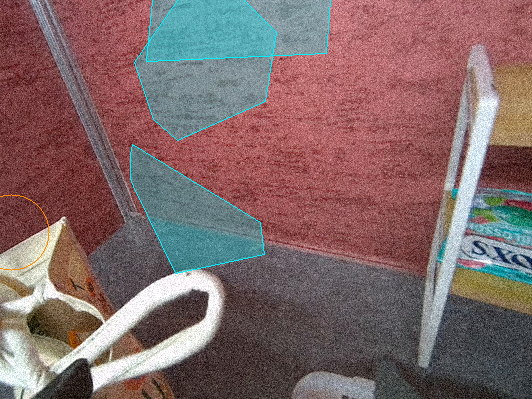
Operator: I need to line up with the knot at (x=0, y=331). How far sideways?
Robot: Left: 17.2 centimeters.
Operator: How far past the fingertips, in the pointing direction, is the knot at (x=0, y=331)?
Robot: Around 9.9 centimeters.
